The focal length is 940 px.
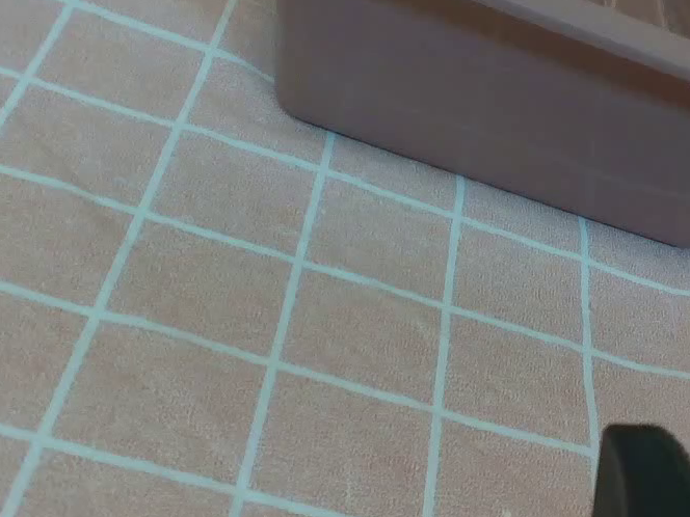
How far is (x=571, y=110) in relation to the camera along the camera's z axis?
0.925ft

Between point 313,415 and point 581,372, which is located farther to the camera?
point 581,372

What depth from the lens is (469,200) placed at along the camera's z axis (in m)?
0.317

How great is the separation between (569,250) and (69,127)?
16.6 cm

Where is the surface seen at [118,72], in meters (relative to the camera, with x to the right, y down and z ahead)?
(-0.072, -0.060, 0.305)

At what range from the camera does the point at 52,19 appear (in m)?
0.312

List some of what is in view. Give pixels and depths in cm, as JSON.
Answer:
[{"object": "box", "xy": [505, 113], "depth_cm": 29.0}]

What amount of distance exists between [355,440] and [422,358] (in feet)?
0.119

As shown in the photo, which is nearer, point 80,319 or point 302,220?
point 80,319

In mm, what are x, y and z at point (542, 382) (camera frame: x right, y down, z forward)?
(58, 37, 274)

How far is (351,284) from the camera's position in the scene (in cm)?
27.7

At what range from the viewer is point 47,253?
25.2 cm

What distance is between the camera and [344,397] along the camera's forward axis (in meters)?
0.250

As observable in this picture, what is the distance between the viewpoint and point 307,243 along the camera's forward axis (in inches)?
11.09

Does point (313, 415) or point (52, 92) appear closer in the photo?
point (313, 415)

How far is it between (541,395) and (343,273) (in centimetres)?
6.8

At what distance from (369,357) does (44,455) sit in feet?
0.291

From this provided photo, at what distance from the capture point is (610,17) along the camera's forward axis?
0.250 metres
